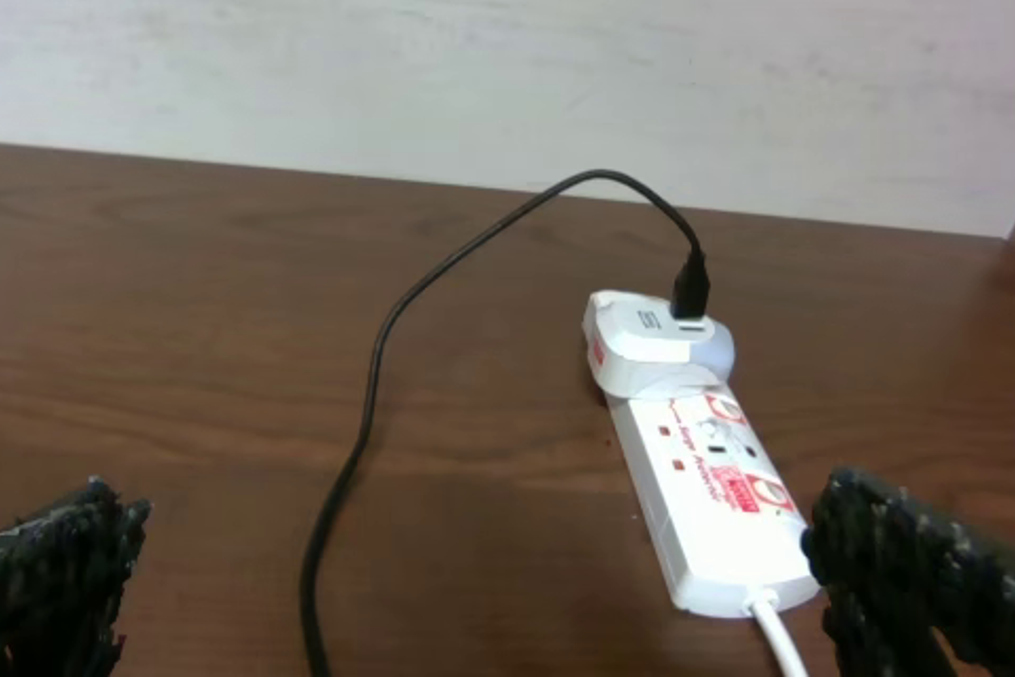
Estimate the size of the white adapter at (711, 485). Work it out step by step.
True size ≈ 15.6 cm
Edges: (645, 296), (758, 617)
Size in pixels = sqrt((758 - 645)^2 + (617 - 296)^2) = 340 px
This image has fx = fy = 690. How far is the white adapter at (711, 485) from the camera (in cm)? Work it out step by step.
Depth = focal length * true size / size in pixels = 690 * 15.6 / 340 = 31.7 cm
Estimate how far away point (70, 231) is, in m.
0.484
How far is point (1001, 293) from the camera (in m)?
0.546
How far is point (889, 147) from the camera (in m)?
0.594
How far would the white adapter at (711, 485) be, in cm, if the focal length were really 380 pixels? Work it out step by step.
Depth = focal length * true size / size in pixels = 380 * 15.6 / 340 = 17.4 cm
